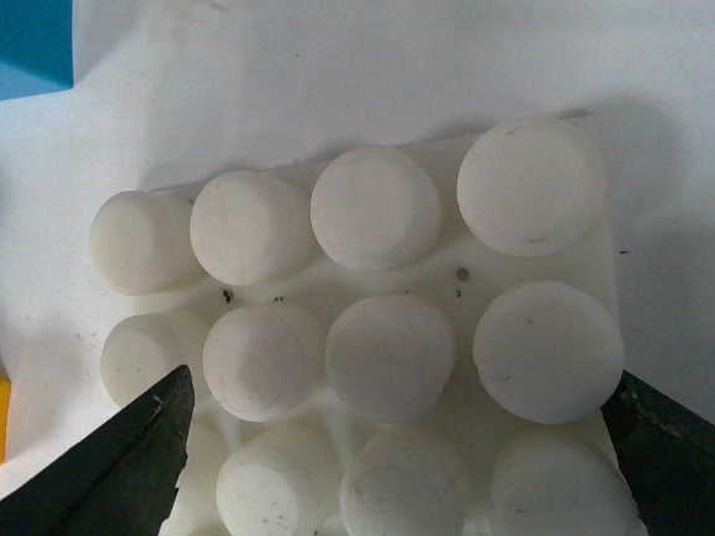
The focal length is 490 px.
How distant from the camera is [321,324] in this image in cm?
11.5

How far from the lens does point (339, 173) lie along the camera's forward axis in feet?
0.320

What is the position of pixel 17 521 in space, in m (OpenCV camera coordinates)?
(-0.042, 0.032, 0.059)

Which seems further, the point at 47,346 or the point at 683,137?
the point at 47,346

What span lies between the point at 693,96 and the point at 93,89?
16.3 cm

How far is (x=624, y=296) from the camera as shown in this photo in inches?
4.03

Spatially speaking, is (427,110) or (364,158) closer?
(364,158)

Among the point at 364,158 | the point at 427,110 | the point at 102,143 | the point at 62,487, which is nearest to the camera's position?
the point at 62,487

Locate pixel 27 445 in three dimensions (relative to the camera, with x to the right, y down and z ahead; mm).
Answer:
(-118, 64, 171)

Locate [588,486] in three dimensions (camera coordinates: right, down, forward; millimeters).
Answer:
(39, 37, 82)

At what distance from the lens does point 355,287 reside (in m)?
0.113

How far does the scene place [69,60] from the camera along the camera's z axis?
0.518ft

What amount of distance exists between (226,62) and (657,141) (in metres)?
0.109

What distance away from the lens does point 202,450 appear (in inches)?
4.94

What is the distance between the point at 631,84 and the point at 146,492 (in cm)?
12.0

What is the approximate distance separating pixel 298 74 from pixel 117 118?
0.210 ft

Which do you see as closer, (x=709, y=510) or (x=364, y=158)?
(x=709, y=510)

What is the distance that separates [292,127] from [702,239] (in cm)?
9.7

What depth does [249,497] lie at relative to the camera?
0.105 m

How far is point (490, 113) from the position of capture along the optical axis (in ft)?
0.368

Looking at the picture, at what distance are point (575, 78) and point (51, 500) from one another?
12.0cm

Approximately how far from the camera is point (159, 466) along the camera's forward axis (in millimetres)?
84

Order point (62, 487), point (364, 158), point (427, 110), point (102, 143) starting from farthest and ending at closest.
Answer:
point (102, 143) > point (427, 110) > point (364, 158) > point (62, 487)
